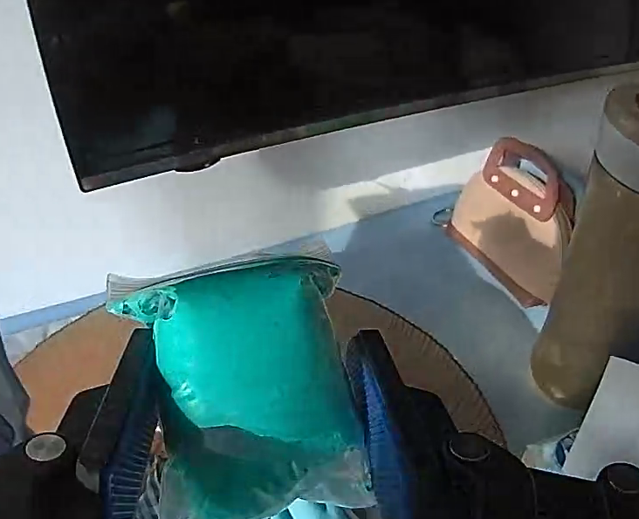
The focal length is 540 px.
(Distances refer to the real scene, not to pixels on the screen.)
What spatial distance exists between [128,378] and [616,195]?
228 mm

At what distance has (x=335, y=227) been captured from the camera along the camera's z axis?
1.546 ft

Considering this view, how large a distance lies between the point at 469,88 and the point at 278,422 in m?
0.259

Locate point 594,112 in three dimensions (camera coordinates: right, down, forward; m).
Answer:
(0.304, -0.150, 0.515)

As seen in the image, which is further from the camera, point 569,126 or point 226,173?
point 569,126

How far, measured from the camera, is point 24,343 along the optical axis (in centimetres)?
36.9

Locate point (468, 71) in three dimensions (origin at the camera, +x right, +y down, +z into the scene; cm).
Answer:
(9.0, -10.8, 29.6)

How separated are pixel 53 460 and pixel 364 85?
0.246 metres

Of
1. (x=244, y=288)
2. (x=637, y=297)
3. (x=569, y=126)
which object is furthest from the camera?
(x=569, y=126)

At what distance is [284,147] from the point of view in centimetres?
40.3

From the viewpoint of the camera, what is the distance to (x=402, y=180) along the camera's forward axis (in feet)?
1.538

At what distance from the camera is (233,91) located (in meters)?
0.250

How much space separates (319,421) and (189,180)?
311 millimetres

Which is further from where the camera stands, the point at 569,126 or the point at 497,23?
the point at 569,126

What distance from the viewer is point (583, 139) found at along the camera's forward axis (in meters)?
0.535

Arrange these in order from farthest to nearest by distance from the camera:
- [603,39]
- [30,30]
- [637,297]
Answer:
1. [603,39]
2. [30,30]
3. [637,297]

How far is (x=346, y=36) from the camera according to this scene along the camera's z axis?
9.99 inches

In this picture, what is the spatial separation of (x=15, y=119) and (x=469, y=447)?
338 millimetres

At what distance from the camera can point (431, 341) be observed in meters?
0.268

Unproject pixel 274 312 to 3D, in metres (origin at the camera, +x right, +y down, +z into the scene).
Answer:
(-0.010, 0.012, 0.118)

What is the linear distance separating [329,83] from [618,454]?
0.237 m

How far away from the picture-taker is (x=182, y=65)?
232 millimetres

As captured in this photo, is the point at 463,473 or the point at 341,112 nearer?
the point at 463,473
